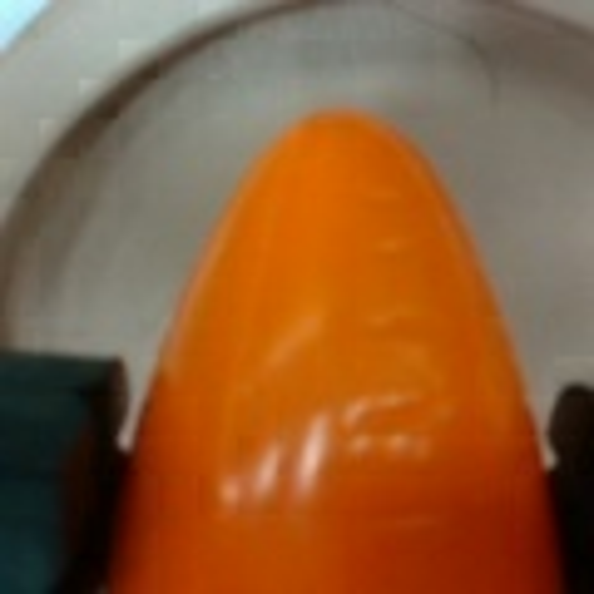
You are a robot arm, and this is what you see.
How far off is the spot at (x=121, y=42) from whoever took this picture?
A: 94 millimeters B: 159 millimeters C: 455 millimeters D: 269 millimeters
A
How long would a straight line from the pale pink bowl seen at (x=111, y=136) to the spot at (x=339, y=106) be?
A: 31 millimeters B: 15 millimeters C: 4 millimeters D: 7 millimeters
A
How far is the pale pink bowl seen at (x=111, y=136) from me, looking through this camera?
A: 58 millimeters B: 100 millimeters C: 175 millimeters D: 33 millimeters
B
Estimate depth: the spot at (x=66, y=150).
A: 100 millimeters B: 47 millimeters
A
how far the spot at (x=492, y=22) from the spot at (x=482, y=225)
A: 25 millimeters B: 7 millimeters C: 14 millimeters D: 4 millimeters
A
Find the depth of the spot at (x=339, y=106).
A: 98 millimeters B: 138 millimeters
A
